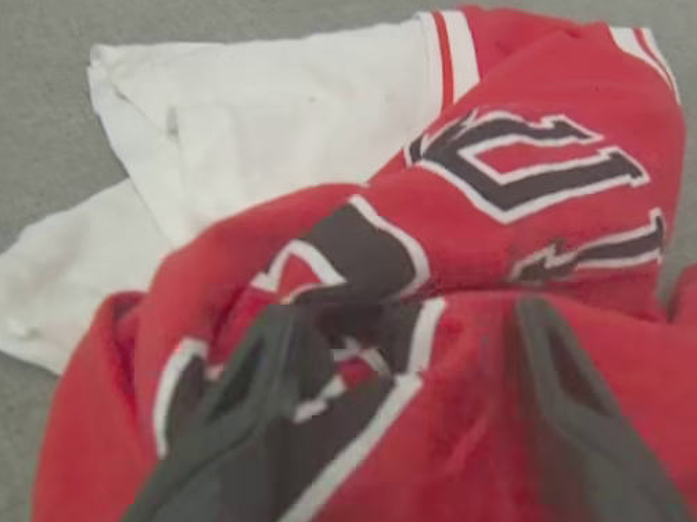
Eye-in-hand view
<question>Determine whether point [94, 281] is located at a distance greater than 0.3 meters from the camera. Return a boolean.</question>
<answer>false</answer>
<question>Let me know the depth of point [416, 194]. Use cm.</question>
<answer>12.7 centimeters</answer>
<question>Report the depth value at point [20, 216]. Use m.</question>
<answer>0.197 meters</answer>
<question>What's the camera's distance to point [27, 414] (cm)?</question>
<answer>15.9 centimeters</answer>
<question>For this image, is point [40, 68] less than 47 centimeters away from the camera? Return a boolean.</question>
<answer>true</answer>
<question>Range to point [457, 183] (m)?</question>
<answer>0.131 meters</answer>
